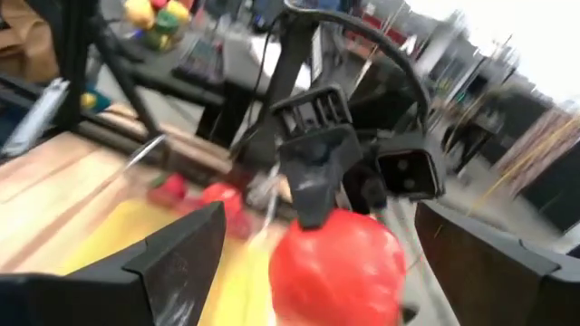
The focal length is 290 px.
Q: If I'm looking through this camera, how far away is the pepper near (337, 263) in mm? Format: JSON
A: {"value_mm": 142}
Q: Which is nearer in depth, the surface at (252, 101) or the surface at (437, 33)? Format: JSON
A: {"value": "surface at (252, 101)"}
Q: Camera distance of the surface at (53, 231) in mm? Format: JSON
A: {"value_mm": 425}
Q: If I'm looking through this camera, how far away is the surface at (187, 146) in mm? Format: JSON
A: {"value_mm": 675}
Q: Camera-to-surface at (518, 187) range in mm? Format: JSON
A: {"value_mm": 4425}
